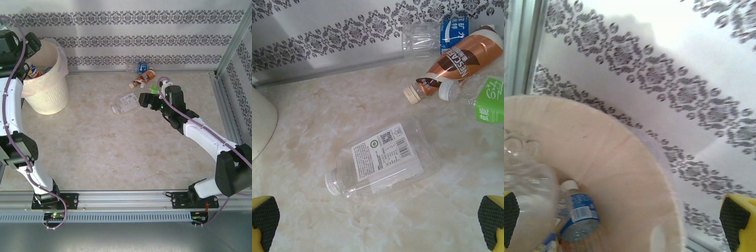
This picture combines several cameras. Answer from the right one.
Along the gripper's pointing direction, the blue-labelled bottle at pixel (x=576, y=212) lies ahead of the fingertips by fifteen centimetres.
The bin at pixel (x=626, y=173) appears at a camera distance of thirty centimetres.
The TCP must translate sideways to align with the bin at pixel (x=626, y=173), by one centimetre right.
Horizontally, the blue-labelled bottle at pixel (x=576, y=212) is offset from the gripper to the left.
